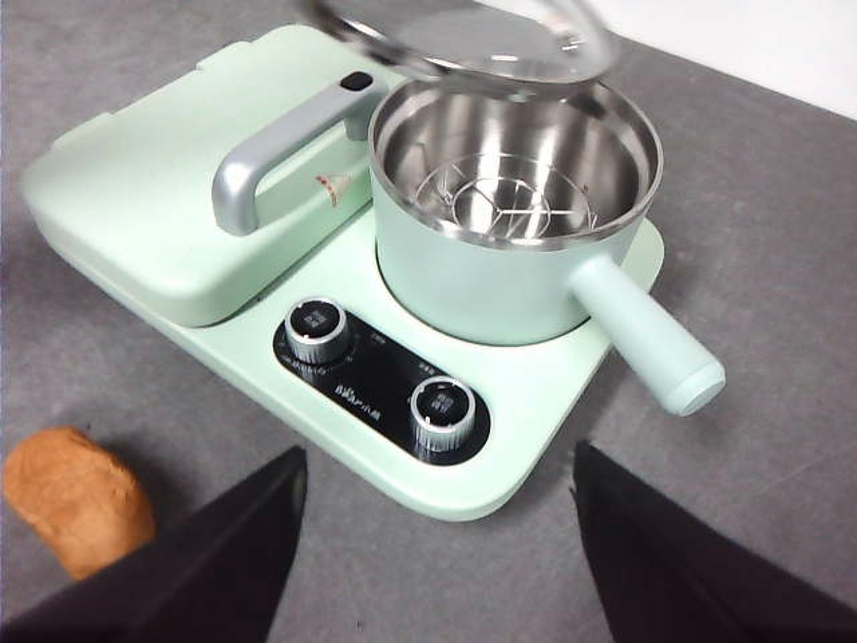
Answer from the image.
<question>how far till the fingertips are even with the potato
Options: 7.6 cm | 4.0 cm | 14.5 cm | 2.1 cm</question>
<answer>14.5 cm</answer>
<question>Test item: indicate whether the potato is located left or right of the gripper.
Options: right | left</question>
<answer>left</answer>
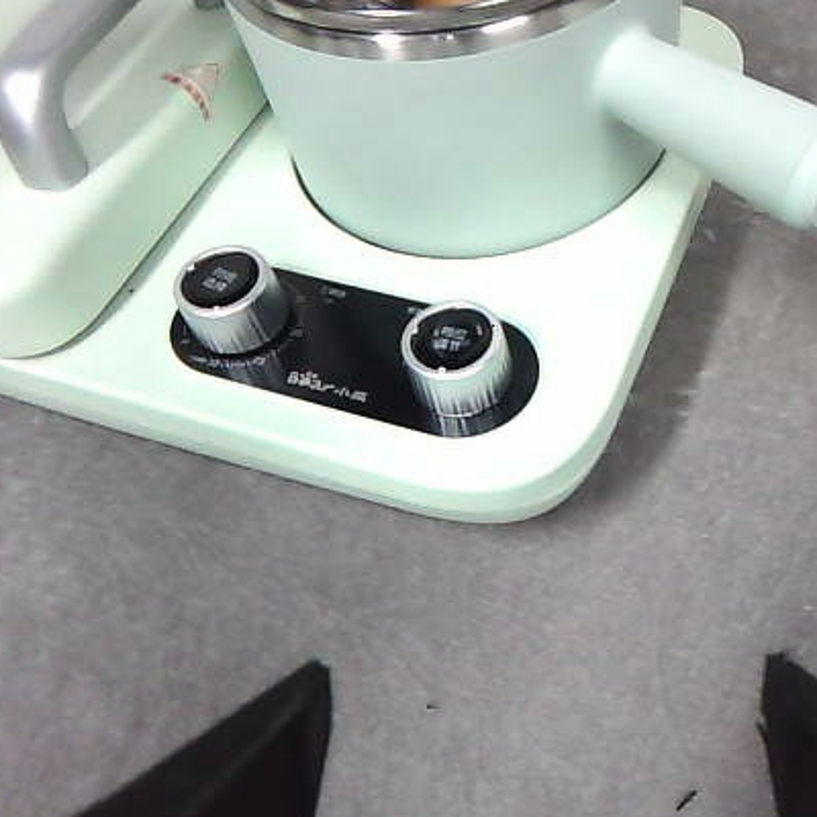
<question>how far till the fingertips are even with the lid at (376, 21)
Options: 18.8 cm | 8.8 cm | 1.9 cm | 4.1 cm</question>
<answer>18.8 cm</answer>
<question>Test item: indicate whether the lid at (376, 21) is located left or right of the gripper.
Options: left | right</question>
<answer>left</answer>
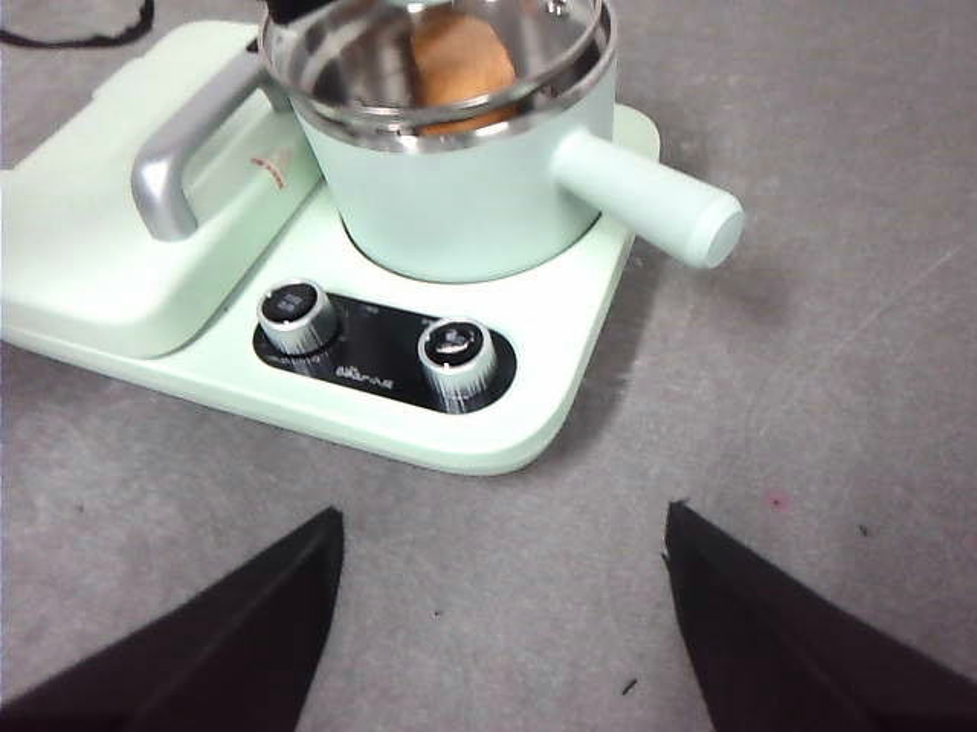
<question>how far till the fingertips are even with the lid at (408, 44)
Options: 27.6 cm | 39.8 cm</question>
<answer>27.6 cm</answer>
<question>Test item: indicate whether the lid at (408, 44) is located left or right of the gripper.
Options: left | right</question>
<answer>left</answer>
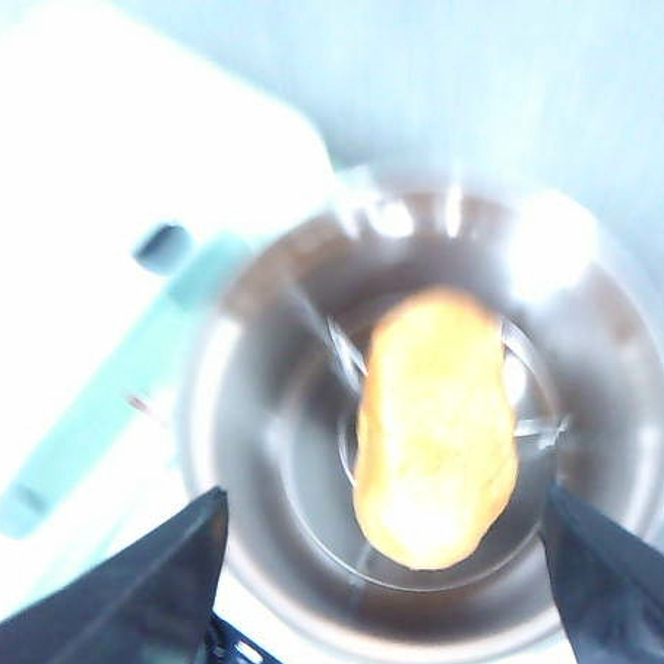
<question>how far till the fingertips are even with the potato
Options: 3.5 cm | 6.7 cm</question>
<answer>6.7 cm</answer>
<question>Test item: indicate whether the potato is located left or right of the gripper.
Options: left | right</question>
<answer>right</answer>
